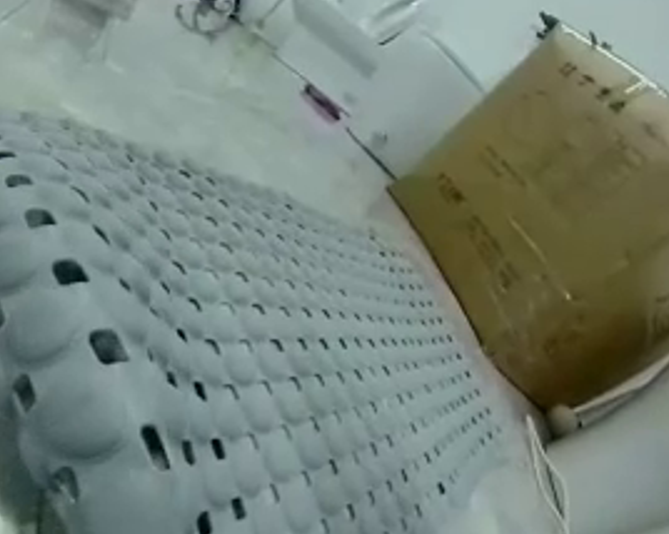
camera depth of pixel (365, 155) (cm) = 139
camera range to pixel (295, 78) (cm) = 184
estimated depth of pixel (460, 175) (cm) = 99
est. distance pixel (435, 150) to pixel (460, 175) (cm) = 11
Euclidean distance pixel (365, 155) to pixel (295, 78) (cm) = 72
